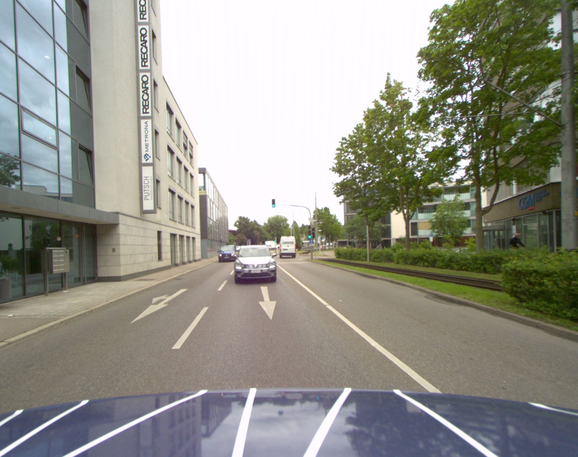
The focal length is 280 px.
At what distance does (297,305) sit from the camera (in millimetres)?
7985

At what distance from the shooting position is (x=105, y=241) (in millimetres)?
12216

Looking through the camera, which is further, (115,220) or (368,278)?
(368,278)

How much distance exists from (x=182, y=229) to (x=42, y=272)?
16.2 m

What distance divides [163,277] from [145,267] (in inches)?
59.3

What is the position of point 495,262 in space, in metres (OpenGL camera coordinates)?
(8.63, -1.51, -13.08)

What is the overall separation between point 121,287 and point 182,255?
14325mm

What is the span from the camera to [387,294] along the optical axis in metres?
10.1

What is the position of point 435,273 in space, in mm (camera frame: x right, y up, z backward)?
(7757, -2474, -16240)

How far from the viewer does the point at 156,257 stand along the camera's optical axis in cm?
1715

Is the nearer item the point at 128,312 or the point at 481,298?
the point at 128,312

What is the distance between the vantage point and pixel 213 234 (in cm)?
4475

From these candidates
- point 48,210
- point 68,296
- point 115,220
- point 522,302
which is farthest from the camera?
point 115,220

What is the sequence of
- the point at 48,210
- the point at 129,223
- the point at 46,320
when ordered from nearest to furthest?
the point at 46,320, the point at 48,210, the point at 129,223

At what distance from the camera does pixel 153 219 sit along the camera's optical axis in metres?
17.1

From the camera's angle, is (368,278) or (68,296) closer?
(68,296)

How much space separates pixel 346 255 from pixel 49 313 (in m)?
27.1

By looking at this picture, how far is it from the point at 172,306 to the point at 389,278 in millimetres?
10095

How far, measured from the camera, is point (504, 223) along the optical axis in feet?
75.6

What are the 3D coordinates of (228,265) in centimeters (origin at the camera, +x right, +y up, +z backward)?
(-562, -335, -2458)

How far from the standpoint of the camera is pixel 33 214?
23.8 feet

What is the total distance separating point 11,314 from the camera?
21.0 ft

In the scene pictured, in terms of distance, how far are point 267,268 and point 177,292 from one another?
3954 millimetres
